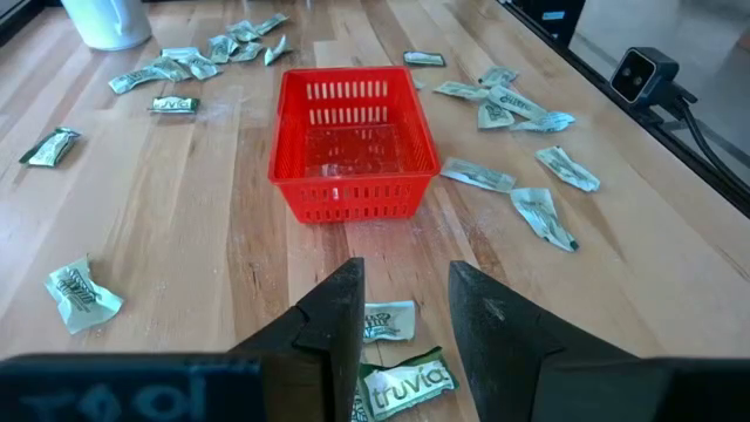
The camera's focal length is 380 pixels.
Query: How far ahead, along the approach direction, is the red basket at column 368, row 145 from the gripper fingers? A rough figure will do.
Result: 26 centimetres
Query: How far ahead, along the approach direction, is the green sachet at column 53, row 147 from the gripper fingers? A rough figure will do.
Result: 25 centimetres
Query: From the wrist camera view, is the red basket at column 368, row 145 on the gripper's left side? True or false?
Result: true
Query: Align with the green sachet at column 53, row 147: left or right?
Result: left
